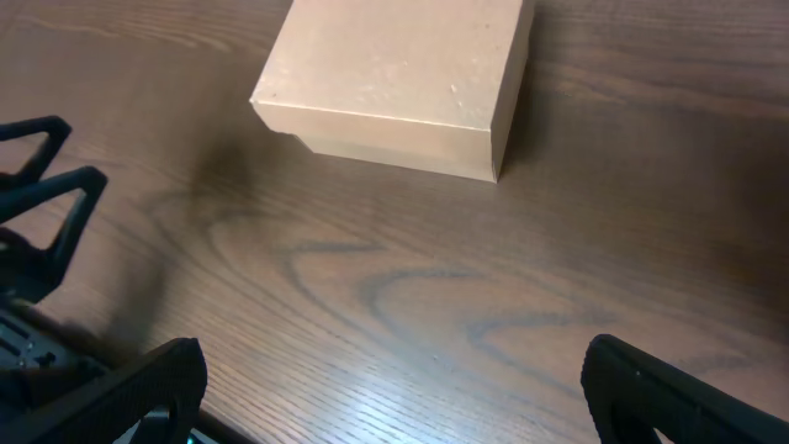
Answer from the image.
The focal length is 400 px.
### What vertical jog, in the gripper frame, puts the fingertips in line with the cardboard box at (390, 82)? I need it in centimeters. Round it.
up: 4

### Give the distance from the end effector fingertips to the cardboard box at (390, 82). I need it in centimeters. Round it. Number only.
24

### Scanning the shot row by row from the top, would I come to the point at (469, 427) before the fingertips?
no

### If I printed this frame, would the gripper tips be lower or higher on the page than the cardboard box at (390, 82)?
lower

